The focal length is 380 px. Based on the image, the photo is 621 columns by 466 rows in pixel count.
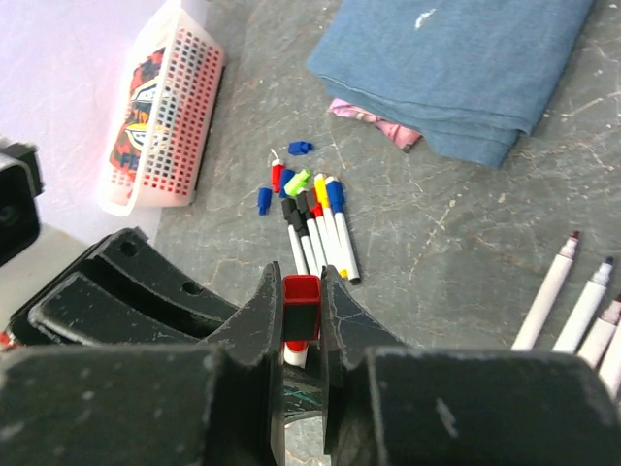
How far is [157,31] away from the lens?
0.66 m

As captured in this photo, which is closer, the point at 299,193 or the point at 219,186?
the point at 299,193

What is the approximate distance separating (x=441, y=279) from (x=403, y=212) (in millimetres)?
67

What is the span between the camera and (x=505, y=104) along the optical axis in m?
0.24

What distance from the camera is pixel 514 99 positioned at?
0.24 meters

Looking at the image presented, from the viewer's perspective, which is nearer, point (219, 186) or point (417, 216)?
point (417, 216)

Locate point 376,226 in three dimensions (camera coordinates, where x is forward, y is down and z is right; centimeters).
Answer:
(33.9, -0.7, 6.0)

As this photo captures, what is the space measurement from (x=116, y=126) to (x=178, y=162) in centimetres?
22.8

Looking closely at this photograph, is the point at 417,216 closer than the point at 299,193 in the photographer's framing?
Yes

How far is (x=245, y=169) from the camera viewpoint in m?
0.53

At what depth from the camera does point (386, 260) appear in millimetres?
324

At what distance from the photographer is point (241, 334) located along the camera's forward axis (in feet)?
0.27

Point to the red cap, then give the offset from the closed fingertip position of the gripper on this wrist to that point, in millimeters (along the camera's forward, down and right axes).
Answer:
(301, 294), offset (-34, 1, -1)

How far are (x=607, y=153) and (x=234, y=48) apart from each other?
573 millimetres

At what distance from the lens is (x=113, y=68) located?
729 mm

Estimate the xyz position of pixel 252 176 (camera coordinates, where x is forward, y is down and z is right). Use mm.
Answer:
(512, -78, -78)

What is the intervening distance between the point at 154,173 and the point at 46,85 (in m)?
0.31

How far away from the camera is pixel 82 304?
14.1cm
